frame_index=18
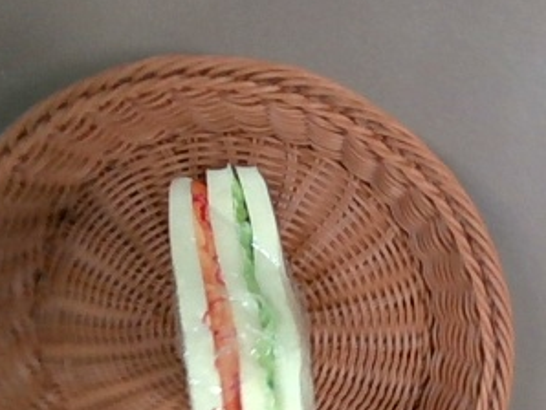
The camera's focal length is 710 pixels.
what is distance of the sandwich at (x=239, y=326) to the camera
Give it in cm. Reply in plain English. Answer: The sandwich at (x=239, y=326) appears at a camera distance of 31.1cm.
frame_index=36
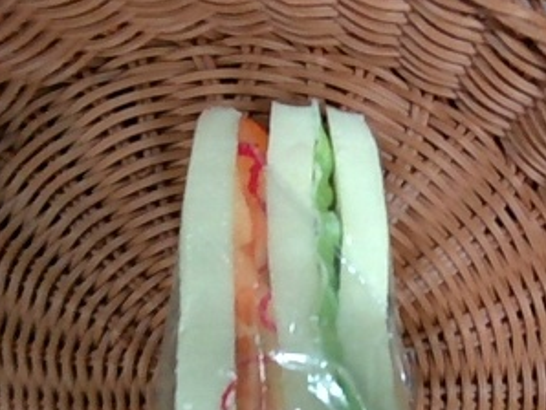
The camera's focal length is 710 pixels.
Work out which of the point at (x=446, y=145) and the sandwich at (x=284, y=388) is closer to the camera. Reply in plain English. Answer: When the point at (x=446, y=145) and the sandwich at (x=284, y=388) are compared by distance to the camera, the closer is the sandwich at (x=284, y=388).
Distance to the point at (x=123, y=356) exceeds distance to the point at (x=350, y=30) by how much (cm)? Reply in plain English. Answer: From the viewpoint, the point at (x=123, y=356) is farther than the point at (x=350, y=30) by approximately 3.9cm.
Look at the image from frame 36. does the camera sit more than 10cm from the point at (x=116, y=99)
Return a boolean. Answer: true
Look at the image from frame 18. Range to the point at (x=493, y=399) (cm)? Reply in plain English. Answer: The photo places the point at (x=493, y=399) at a depth of 33.9cm.
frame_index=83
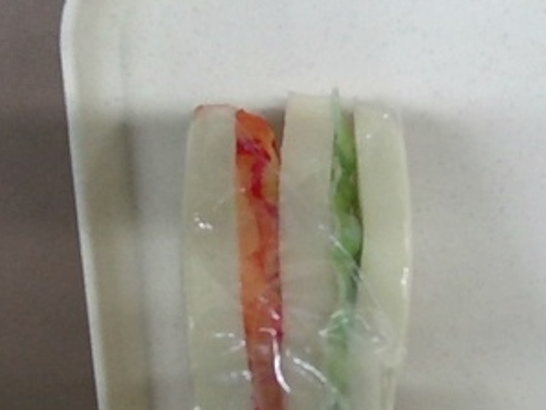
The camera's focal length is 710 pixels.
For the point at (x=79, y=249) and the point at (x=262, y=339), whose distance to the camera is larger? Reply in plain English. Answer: As for the point at (x=79, y=249) and the point at (x=262, y=339), the farther away is the point at (x=79, y=249).
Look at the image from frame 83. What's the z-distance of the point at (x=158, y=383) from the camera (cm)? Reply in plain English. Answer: The distance between the lens and the point at (x=158, y=383) is 21.8cm.
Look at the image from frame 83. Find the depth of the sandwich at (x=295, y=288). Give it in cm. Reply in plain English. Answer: Along the camera's viewing axis, the sandwich at (x=295, y=288) is 14.5cm out.
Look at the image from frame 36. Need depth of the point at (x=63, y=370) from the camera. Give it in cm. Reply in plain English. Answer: The point at (x=63, y=370) sits 23.9cm from the camera.
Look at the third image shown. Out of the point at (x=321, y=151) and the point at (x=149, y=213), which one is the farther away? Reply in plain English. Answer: Looking at the point at (x=321, y=151) and the point at (x=149, y=213), the one further back is the point at (x=149, y=213).
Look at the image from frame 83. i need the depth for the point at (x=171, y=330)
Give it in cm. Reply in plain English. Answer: Seen from the camera, the point at (x=171, y=330) lies at a depth of 21.4cm.
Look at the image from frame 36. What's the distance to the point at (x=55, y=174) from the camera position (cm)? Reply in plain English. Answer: The range from the camera to the point at (x=55, y=174) is 23.2cm.
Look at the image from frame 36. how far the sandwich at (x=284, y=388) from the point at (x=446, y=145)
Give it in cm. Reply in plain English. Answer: The Euclidean distance from the sandwich at (x=284, y=388) to the point at (x=446, y=145) measures 9.4cm.
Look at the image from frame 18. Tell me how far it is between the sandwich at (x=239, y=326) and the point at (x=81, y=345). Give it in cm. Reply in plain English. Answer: The real-world distance between the sandwich at (x=239, y=326) and the point at (x=81, y=345) is approximately 13.7cm.
